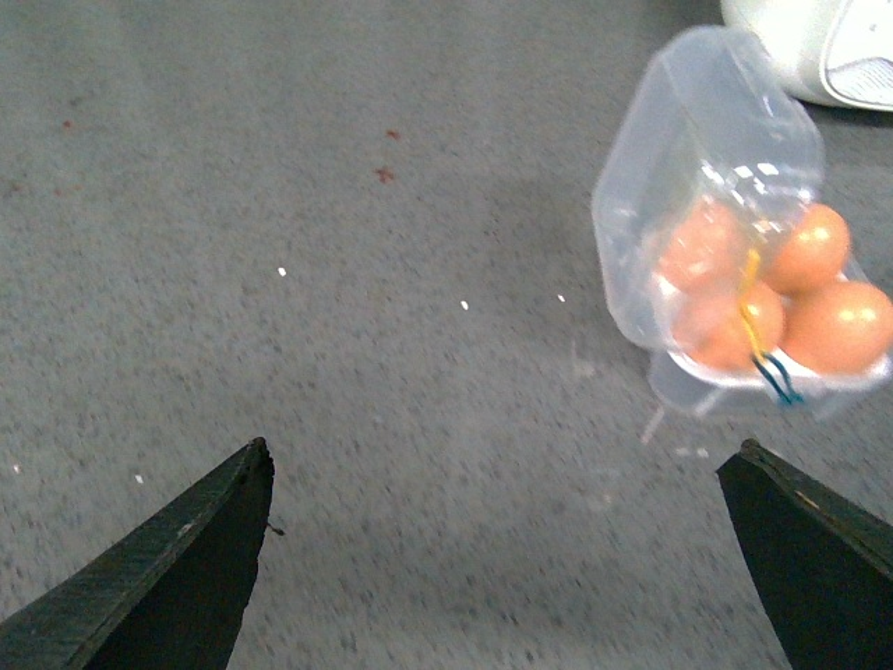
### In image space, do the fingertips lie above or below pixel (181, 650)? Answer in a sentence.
The fingertips appear above pixel (181, 650) in the frame.

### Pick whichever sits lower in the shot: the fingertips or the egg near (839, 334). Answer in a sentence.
The fingertips are lower in the shot.

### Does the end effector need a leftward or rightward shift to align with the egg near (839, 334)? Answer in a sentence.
I'm going with right.

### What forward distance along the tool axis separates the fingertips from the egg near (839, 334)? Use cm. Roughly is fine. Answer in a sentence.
It's 12 cm.

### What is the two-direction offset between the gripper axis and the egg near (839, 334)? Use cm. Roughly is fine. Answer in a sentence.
Move 15 cm right and 4 cm down.

